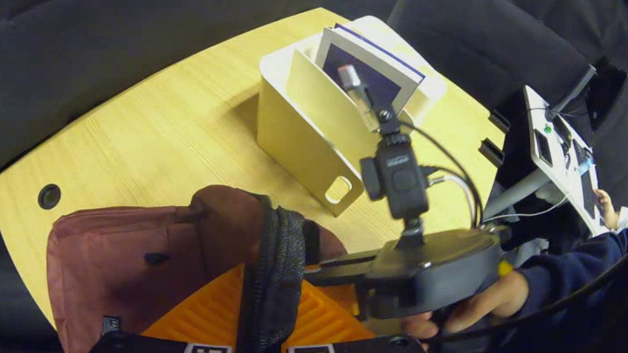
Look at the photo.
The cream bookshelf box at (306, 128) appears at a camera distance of 37 centimeters.
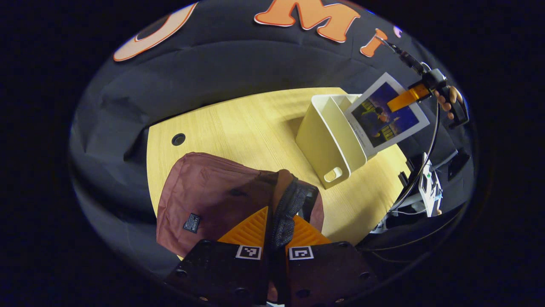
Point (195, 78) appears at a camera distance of 31 centimeters.
